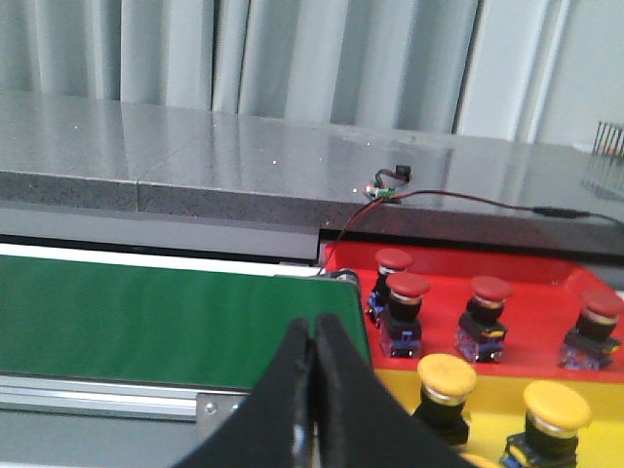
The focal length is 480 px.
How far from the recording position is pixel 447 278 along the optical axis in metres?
0.609

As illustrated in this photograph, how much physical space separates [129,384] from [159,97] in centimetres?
101.5

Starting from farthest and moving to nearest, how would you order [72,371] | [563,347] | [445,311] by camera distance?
[445,311], [563,347], [72,371]

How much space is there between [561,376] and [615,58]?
3.313 feet

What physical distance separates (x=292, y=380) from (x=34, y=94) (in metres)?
1.260

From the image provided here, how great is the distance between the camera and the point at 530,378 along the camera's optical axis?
0.384 metres

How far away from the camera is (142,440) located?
0.307 meters

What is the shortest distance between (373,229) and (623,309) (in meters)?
0.264

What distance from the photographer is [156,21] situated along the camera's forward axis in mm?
1122

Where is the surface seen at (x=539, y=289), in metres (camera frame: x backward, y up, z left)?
(-0.602, -0.083, -0.287)

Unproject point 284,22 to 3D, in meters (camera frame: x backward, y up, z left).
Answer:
(-1.137, 0.470, 0.058)

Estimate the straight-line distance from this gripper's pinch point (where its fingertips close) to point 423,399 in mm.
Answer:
230

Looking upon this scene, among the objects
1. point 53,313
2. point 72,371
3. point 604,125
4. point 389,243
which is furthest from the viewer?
point 604,125

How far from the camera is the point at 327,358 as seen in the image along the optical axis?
0.091 m

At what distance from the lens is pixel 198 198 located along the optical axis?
1.877 feet

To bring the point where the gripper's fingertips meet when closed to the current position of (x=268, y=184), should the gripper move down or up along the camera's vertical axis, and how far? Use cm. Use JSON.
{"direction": "up", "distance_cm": 8.0}

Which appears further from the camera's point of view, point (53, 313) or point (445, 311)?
point (445, 311)

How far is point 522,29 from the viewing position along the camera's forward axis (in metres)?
1.100

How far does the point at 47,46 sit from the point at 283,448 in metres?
1.296

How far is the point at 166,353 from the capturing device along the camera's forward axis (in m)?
0.316

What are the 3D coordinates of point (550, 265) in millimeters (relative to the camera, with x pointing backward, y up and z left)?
(-604, -54, -301)

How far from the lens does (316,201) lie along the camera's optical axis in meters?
0.571

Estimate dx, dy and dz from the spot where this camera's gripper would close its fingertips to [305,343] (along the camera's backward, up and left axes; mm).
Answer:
(20, 8, 4)

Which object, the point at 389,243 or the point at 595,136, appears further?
the point at 595,136

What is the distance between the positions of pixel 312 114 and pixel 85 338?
0.951 metres

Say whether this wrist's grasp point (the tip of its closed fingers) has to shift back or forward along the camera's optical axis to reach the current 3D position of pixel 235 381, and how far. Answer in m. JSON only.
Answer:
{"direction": "forward", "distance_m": 0.179}
